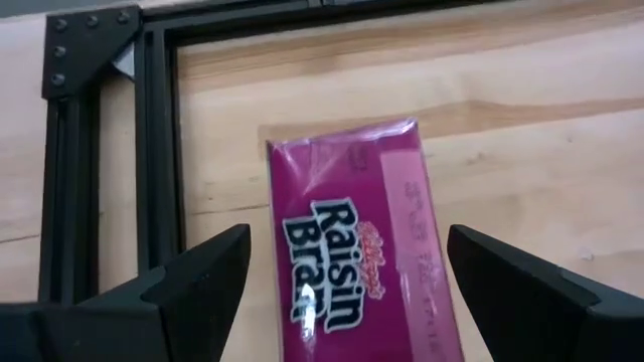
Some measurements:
Query: Distance of the pink cereal box at pixel (351,250) from camera < 4.4 centimeters?
[A] Yes [B] No
Result: [B]
Query: If I'm looking through this camera, how far away is pixel (333,186)?
[A] 8.4 centimeters [B] 18.3 centimeters
Result: [A]
Query: Estimate, in the real 3D scene, the distance from pixel (333,186) to the pink cereal box at pixel (351,250). (in cm)
Result: 1.7 centimeters.
Query: What's the z-distance of pixel (59,151) from the camera?
[A] 10.2 centimeters [B] 19.9 centimeters
Result: [B]
Query: Give me the depth of pixel (209,231).
[A] 92.2 centimeters [B] 42.8 centimeters [C] 19.9 centimeters [D] 198.5 centimeters
Result: [C]
Query: I need to know which of pixel (425,327) and pixel (132,252) is farther from the camera.
[A] pixel (132,252) [B] pixel (425,327)
Result: [A]
Query: If you measured straight from pixel (67,115) to pixel (425,327) with a ruler, what would you get?
[A] 23.7 centimeters [B] 38.6 centimeters [C] 62.8 centimeters [D] 14.6 centimeters
Result: [A]
